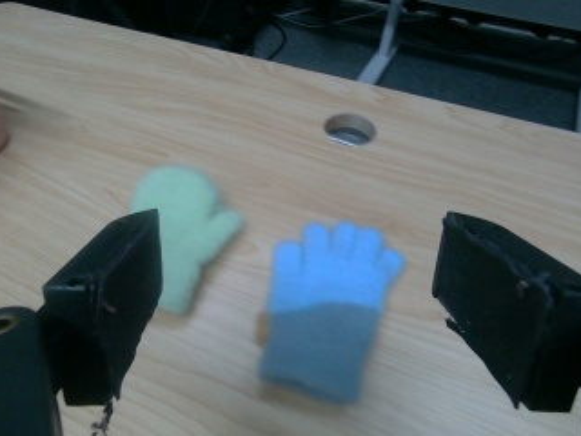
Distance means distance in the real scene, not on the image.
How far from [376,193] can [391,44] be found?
148.3cm

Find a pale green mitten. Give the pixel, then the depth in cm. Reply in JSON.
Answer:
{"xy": [184, 227], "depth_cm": 26.9}

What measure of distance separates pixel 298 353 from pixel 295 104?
265 mm

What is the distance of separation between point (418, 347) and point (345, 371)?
0.057 m

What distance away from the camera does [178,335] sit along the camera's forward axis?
9.55 inches

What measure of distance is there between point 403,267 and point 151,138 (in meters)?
0.247

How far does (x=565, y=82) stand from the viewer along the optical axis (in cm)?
156.4

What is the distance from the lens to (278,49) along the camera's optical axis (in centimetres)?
166.1

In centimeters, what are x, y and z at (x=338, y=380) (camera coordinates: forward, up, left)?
(21.4, -8.7, -2.5)

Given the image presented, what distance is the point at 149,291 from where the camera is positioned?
0.084 m

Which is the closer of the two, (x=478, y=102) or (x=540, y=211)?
(x=540, y=211)

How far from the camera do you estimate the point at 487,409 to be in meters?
0.229

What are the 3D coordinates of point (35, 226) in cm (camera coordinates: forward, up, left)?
(28.7, -0.6, 19.7)

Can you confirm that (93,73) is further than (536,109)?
No

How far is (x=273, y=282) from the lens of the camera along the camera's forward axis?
265 mm

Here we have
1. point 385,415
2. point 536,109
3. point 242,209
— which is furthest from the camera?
point 536,109

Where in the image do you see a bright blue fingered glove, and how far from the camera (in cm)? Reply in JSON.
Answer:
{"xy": [329, 300], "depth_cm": 25.1}

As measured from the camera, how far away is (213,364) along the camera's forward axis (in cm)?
23.2

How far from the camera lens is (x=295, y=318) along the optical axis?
0.794 ft
